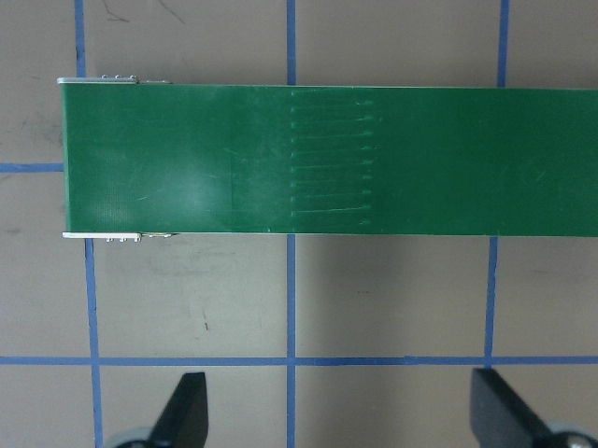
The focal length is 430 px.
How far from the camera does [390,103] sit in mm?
435

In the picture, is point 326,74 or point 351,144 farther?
point 326,74

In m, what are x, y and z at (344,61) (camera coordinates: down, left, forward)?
(-0.187, -0.047, 0.497)

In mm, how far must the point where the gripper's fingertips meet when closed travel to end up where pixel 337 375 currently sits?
395

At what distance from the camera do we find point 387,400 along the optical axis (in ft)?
1.757

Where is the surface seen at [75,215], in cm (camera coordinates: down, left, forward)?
(-0.8, 23.5, 44.5)

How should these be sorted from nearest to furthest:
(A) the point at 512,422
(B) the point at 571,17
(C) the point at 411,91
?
(A) the point at 512,422, (C) the point at 411,91, (B) the point at 571,17

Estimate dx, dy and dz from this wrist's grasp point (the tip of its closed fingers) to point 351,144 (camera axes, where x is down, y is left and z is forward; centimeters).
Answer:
(-13.9, -3.8, 27.9)

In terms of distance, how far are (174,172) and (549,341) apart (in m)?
0.485

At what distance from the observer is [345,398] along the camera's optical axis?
0.535 m

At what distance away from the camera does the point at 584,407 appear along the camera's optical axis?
1.760ft

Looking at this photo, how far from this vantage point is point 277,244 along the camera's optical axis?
516 millimetres

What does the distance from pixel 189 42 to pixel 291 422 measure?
0.473m

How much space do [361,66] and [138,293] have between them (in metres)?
0.377

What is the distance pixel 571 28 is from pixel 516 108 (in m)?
0.155

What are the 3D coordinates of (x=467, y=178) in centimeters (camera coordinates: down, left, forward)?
(-4.5, -16.8, 44.1)

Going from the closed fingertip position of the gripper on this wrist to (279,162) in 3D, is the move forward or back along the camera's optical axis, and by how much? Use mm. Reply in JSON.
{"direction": "forward", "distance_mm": 280}

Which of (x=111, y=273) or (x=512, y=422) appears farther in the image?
(x=111, y=273)

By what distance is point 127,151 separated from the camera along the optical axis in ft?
1.442

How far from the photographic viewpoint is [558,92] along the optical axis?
0.432 m

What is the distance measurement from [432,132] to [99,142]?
1.108 feet

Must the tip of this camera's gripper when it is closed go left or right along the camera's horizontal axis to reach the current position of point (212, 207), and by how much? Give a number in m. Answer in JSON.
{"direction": "left", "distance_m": 0.105}

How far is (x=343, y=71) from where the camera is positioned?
49.8cm

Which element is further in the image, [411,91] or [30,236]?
[30,236]

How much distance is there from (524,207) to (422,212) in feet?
0.343

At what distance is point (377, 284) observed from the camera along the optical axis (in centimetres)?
52.1

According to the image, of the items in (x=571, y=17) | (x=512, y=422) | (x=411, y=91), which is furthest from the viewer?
(x=571, y=17)
